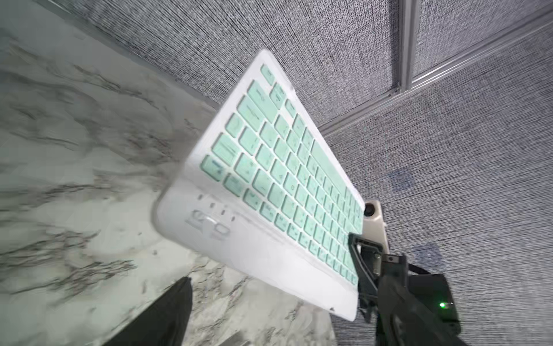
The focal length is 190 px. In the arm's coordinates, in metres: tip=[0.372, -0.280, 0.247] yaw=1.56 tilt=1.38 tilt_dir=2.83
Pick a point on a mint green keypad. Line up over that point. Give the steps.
Mint green keypad: pixel (284, 185)
Where the gripper would land: (79, 327)
Error right in the image ≈ 0.014 m
Error up in the image ≈ 0.074 m
Image right, in the arm's axes = (cos(yaw), sin(yaw)) = (cos(1.56), sin(1.56)) = (0.011, 1.000)
Image up, in the arm's axes = (-sin(yaw), cos(yaw)) = (-1.000, 0.011)
Move = error right · image right + error up · image up = 0.014 · (0.011, 1.000) + 0.074 · (-1.000, 0.011) = (-0.074, 0.015) m
Target = tip + move = (0.372, -0.280) + (-0.074, 0.015) = (0.298, -0.265) m
Length of the move = √((-0.074)² + 0.015²) = 0.076 m
Already lined up (within 0.02 m)? 0.076 ≥ 0.02, so no
